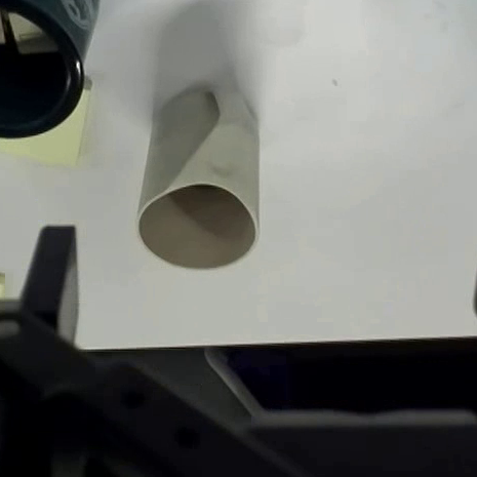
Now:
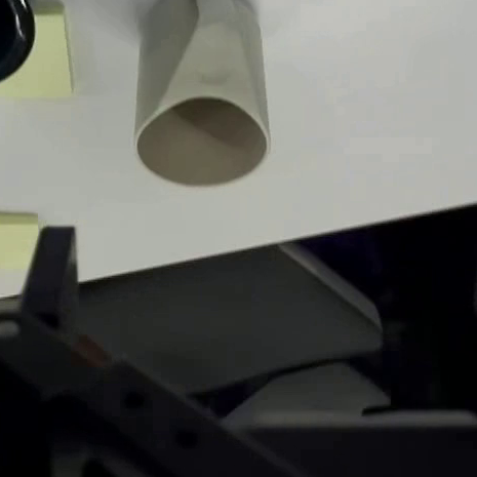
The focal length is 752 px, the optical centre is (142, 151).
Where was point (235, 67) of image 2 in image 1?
[242, 164]
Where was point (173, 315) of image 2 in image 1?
hidden
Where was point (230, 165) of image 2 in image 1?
[213, 254]
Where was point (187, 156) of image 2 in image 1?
[176, 239]
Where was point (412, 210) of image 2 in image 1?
[354, 335]
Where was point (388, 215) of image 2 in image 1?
[331, 336]
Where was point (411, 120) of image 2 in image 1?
[370, 249]
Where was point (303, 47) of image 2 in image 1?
[290, 163]
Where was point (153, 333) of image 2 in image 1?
hidden
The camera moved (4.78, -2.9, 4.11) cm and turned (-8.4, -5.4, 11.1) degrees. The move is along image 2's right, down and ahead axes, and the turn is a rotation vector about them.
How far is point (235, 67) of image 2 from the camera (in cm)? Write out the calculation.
Same point in image 1: (242, 164)
Lens distortion: small
Corrected for the turn = (242, 164) rotated by (8.4, 5.4, -11.1) degrees = (306, 26)
Disparity in x = 306 - 235 = 71 px
Pixels from centre = 306 - 142 = 164 px
Depth = (focal length * move right - pixels from centre * move ahead) / disparity = (752 * 4.78 - 164 * 4.11) / 71 = (3594.56 - 674.04) / 71 = 2920.52 / 71 = 41.1 cm
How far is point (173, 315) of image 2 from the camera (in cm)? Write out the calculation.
Same point in image 1: hidden, so can't triangulate
Depth ~ 128.1 cm
